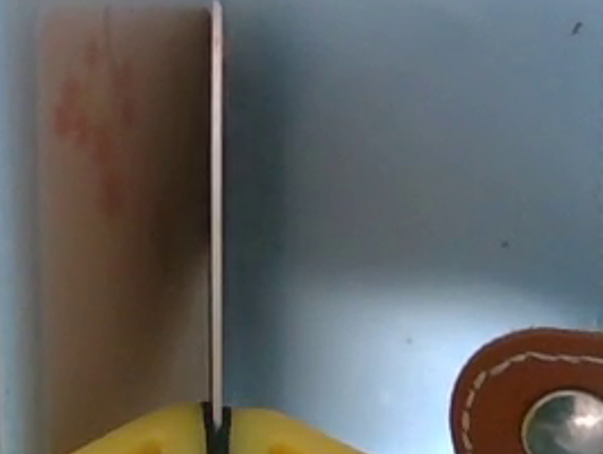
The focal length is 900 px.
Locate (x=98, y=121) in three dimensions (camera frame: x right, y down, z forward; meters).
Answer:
(-0.020, -0.010, 0.087)

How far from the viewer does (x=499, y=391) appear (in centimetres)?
9.9

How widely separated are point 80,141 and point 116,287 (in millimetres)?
18

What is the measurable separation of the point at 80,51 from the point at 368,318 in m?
0.057

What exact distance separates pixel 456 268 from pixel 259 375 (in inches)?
1.29

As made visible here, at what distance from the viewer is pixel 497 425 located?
100 mm

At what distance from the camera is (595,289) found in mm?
112

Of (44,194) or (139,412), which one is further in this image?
(139,412)

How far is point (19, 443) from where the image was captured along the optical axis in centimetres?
8.5

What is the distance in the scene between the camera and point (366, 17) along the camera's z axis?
4.36 inches

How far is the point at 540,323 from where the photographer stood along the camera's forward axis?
11.6cm

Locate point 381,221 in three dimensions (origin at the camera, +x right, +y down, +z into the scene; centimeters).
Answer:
(1.0, -0.1, 11.8)

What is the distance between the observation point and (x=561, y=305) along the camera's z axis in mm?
114

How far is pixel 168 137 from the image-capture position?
3.97 inches

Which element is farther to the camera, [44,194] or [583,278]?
[583,278]

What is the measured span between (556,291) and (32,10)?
0.236ft

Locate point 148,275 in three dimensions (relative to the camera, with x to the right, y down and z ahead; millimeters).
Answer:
(-17, 5, 101)

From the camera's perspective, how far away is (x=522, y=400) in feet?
0.324

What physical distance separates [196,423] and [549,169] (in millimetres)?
52

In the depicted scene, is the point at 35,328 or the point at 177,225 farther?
the point at 177,225
